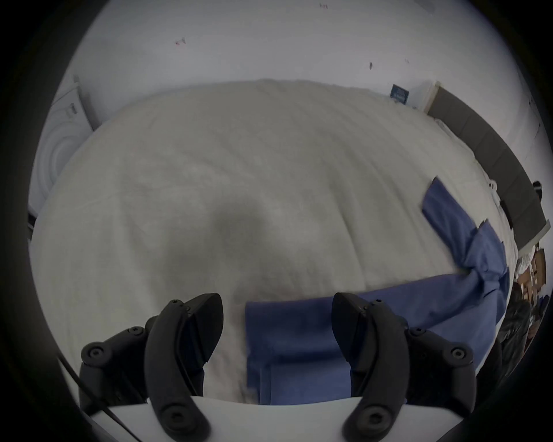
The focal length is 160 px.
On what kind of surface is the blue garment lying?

The blue garment is lying on a bed covered with a pale sheet.

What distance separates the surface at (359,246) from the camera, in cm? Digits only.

14.2

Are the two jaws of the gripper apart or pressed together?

The two jaws of the gripper are apart.

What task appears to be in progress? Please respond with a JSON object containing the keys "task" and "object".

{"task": "handling or folding laundry", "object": "blue garment"}

